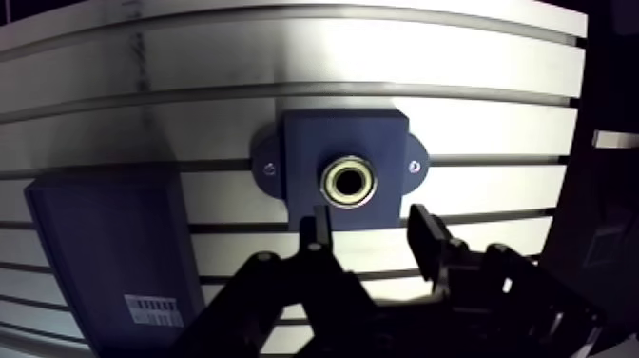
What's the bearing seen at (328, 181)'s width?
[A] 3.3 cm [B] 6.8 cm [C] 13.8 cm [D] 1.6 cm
[A] 3.3 cm
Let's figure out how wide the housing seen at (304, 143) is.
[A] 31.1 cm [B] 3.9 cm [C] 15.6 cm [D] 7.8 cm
[D] 7.8 cm
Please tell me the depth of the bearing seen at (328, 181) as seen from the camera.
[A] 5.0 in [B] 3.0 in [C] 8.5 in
[C] 8.5 in
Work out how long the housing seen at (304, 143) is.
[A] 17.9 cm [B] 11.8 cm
[B] 11.8 cm
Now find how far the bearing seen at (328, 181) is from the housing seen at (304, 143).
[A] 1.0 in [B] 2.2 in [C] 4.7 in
[A] 1.0 in
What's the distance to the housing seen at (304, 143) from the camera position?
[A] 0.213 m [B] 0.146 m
[A] 0.213 m
